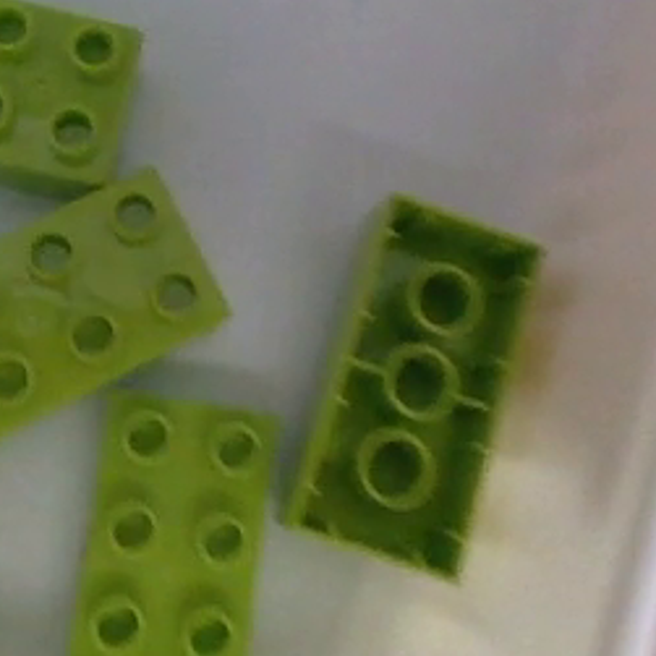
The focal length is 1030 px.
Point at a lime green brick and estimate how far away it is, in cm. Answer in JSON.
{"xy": [163, 615], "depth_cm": 17.7}
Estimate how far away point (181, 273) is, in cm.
18.1
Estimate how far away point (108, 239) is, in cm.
18.4
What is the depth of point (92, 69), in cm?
18.6
